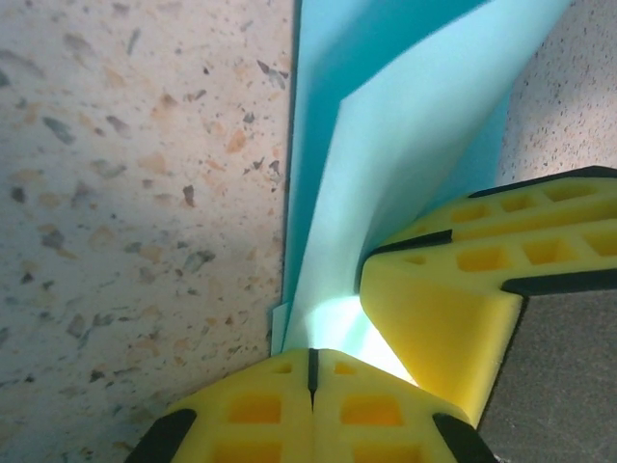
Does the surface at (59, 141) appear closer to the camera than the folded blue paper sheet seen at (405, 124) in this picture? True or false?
true
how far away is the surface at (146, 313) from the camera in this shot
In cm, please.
about 6.3 centimeters
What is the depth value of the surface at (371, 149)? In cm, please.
about 7.7 centimeters
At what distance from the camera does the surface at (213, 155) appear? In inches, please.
about 2.5 inches
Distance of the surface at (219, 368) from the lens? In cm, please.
about 7.7 centimeters
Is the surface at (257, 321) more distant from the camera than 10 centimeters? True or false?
false
